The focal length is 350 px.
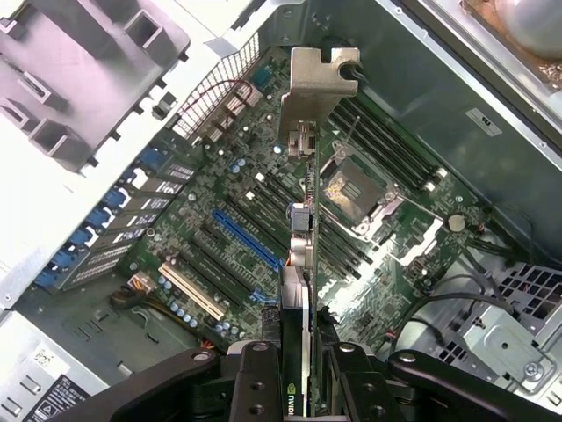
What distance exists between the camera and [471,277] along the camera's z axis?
38.9 cm

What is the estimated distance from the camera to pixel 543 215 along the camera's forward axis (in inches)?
12.69

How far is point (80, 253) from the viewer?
27.0cm

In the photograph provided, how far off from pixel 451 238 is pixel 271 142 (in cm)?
23.0

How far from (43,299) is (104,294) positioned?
0.067 metres

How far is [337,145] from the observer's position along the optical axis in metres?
0.382

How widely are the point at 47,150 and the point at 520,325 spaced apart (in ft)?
1.610

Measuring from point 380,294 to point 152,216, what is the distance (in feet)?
0.862

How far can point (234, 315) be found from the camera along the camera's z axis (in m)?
0.384

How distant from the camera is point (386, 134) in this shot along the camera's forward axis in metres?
0.382

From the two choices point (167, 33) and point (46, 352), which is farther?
point (167, 33)

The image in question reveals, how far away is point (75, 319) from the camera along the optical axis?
10.65 inches

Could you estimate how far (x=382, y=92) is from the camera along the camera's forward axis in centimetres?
36.3

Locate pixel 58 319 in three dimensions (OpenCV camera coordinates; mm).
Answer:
(-167, 78, 257)

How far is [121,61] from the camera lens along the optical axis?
1.277ft

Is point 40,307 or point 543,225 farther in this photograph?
point 543,225

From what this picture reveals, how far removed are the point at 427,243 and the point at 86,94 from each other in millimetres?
402

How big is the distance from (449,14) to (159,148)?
0.384m

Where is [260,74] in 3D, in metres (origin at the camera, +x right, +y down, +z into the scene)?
(-0.021, -0.150, 0.369)

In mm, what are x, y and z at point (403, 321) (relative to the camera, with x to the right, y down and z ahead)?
(139, 120, 388)

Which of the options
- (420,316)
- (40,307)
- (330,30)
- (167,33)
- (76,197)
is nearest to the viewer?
(76,197)

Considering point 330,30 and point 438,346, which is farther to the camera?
point 438,346

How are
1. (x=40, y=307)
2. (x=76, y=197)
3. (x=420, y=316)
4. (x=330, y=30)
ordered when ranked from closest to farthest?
(x=76, y=197)
(x=40, y=307)
(x=330, y=30)
(x=420, y=316)
